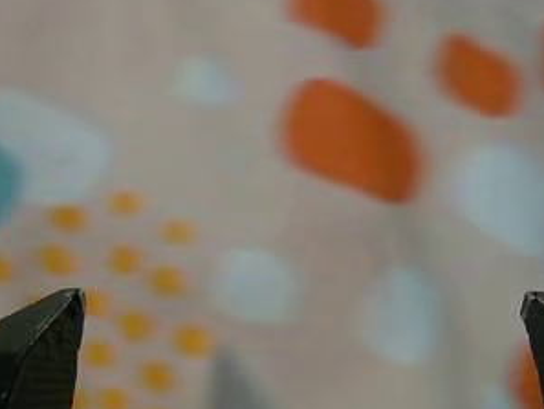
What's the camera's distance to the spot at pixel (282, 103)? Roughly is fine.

187 millimeters.

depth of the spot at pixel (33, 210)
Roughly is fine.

It's 173 millimeters away.

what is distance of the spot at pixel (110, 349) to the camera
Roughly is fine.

Maybe 171 millimeters.

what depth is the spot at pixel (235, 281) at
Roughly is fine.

The spot at pixel (235, 281) sits about 178 millimeters away.

